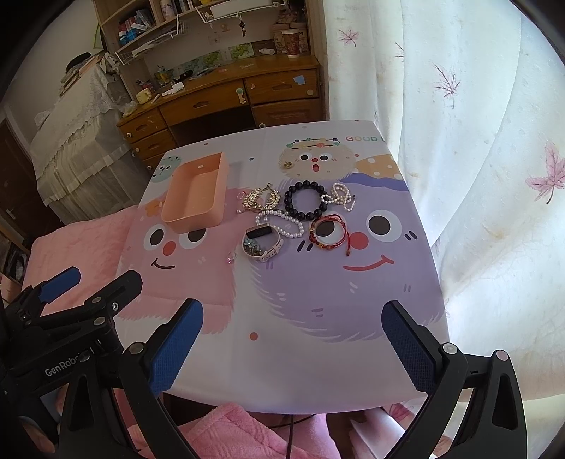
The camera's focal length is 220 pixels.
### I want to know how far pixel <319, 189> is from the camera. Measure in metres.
0.412 m

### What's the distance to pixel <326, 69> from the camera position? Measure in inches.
25.2 in

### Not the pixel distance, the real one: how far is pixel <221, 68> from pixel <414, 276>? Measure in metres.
1.386 m

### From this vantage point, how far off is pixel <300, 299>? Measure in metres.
0.326 m

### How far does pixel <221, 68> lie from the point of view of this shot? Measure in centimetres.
91.7 cm

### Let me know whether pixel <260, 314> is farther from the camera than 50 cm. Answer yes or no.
No

